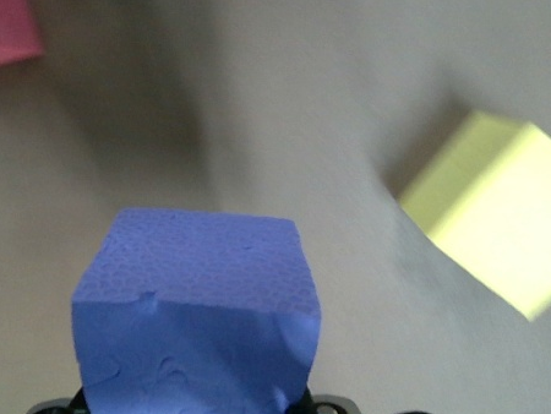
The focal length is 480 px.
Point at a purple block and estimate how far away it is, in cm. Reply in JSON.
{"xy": [196, 309], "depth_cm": 10.9}
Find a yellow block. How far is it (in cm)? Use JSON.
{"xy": [503, 199], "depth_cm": 20.4}
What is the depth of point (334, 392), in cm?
29.9
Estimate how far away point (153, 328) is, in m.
0.111
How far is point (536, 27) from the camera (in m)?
0.237
